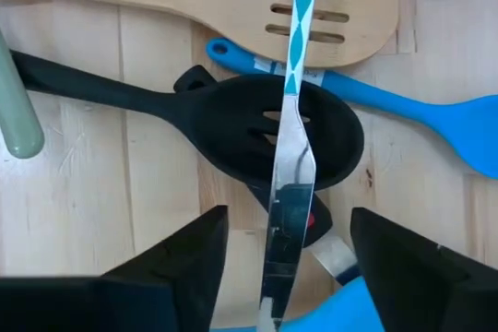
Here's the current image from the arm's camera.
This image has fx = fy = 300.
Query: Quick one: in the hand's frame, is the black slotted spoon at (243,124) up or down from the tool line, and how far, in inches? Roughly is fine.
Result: You'd move 1 inch up.
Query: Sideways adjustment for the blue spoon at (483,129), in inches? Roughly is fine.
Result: Probably 4 inches right.
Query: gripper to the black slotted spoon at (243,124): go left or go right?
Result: That's left.
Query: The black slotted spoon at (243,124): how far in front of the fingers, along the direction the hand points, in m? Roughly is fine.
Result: Something like 0.05 metres.
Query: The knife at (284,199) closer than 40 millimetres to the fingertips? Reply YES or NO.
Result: YES
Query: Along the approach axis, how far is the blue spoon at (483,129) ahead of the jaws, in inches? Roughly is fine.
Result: Around 2 inches forward.
